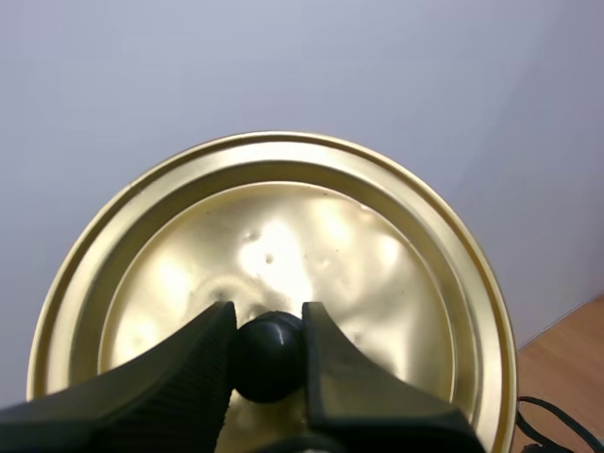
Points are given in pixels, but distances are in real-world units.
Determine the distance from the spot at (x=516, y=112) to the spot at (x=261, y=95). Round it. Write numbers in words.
thirty-two centimetres
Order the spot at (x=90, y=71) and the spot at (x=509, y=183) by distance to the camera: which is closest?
the spot at (x=90, y=71)
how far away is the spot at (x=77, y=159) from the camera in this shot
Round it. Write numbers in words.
thirty centimetres
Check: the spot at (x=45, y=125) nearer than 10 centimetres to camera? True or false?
false
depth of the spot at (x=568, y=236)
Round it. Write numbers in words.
fifty-six centimetres
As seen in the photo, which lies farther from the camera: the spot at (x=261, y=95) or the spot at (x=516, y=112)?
the spot at (x=516, y=112)
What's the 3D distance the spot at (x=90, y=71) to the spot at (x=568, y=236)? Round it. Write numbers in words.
sixty-five centimetres
